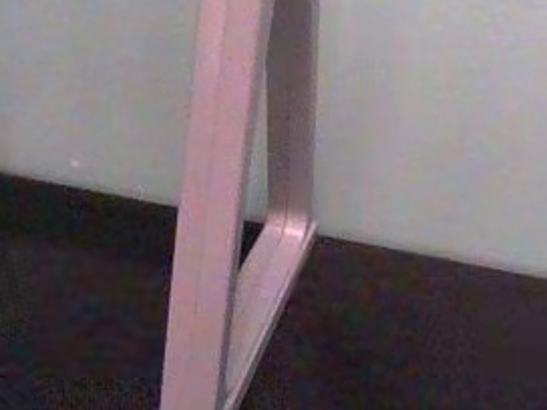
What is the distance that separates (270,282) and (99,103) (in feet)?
0.49

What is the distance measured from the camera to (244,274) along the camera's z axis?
14.89 inches

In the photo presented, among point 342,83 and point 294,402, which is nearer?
point 294,402

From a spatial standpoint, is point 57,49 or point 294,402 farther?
point 57,49

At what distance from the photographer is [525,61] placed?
0.37 meters

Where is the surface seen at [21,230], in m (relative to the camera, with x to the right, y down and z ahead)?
(-0.134, 0.014, 0.422)

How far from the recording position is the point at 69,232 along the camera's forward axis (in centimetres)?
42.3

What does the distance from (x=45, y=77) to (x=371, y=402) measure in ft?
0.85

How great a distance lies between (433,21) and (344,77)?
5.2 cm

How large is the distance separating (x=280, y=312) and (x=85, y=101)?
0.573 feet

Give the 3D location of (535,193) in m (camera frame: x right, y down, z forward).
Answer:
(0.133, -0.005, 0.401)

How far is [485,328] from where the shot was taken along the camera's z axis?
37.0 centimetres

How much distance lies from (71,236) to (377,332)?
170 millimetres

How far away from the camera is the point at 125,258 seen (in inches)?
15.94

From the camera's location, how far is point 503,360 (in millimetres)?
351

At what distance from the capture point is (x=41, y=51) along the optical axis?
0.44 metres

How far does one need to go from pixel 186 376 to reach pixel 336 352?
0.284 feet

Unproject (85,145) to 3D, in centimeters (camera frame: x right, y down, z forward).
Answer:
(-10.9, -3.4, 46.2)

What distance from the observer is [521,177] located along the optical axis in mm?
399

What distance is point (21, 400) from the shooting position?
1.039ft

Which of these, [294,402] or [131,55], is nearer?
[294,402]
